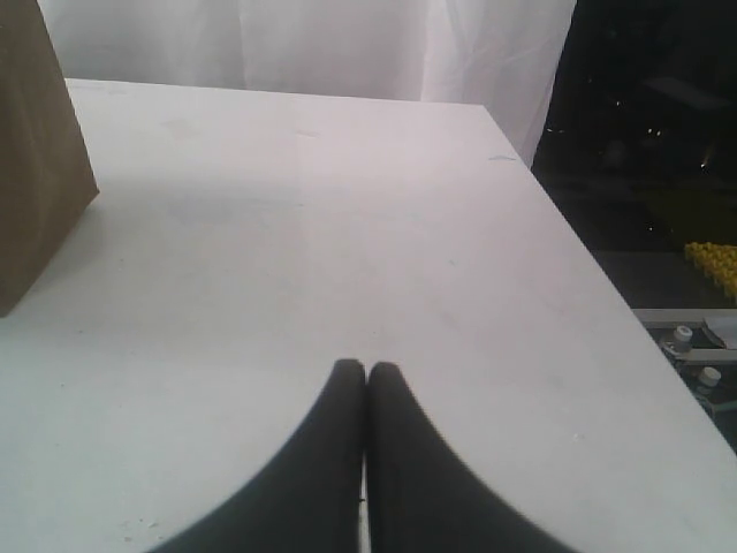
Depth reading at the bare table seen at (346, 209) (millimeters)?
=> 494mm
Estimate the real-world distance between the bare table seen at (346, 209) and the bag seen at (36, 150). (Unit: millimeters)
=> 233mm
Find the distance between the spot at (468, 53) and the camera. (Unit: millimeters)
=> 797mm
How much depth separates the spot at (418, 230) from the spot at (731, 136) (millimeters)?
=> 1802mm
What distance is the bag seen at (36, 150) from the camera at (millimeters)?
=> 377mm
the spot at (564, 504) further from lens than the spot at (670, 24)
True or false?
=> false
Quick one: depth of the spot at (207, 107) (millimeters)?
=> 663mm
